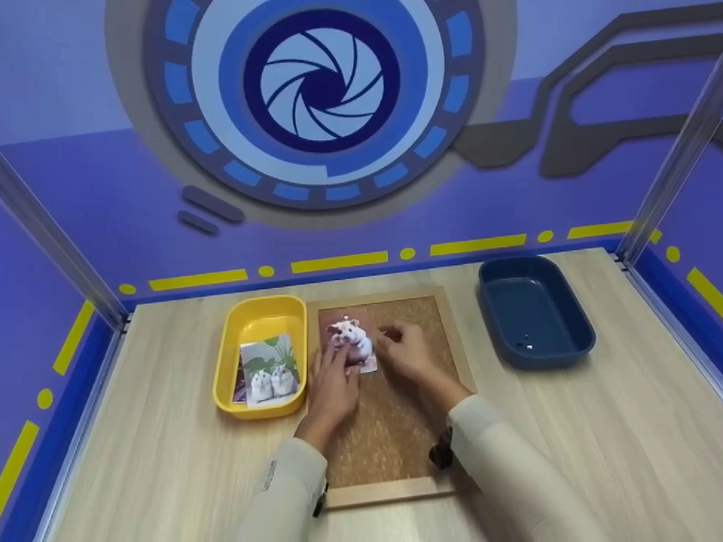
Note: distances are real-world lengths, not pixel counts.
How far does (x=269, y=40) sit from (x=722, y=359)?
976mm

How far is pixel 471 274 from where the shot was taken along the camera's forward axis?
2.987ft

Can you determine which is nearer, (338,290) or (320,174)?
(320,174)

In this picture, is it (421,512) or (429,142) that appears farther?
(429,142)

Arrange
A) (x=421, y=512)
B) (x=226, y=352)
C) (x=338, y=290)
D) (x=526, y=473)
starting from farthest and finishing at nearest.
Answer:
(x=338, y=290) → (x=226, y=352) → (x=421, y=512) → (x=526, y=473)

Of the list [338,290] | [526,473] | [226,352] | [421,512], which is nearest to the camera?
[526,473]

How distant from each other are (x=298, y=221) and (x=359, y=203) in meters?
0.131

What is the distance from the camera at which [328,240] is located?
0.854 metres

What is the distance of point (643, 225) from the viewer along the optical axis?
891 millimetres

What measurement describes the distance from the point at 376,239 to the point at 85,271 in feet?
1.993

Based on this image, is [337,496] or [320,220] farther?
[320,220]

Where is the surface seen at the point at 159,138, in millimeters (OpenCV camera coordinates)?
(-334, -219, 647)

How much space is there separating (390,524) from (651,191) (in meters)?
0.811

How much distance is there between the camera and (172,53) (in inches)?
21.86

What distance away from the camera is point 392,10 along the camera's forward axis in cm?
55.1

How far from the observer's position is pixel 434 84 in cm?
63.7

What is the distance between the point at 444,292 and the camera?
87.4cm

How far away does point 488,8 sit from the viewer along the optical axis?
0.558 m

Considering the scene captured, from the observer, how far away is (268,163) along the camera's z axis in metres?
0.712

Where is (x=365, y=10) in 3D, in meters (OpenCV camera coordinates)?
(0.006, -0.359, 0.543)

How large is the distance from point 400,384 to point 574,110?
1.894ft

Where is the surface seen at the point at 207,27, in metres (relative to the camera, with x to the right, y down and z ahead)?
(-0.210, -0.333, 0.533)

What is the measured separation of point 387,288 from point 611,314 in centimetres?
46.2
